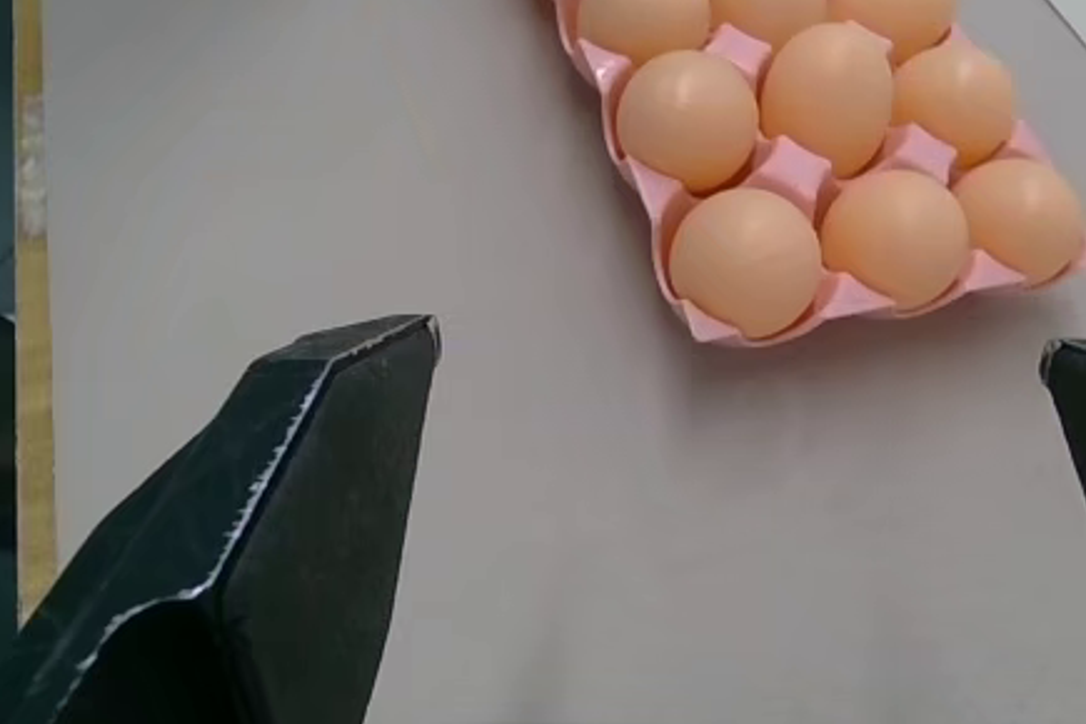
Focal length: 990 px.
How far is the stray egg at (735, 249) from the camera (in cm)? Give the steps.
True size ≈ 3.7 cm
Edge pixels: (686, 220), (812, 295)
Size in pixels = sqrt((812 - 686)^2 + (295 - 220)^2) = 147 px
Depth = focal length * true size / size in pixels = 990 * 3.7 / 147 = 24.9 cm
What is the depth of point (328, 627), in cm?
7.0
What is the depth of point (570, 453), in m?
0.233
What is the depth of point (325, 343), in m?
0.083
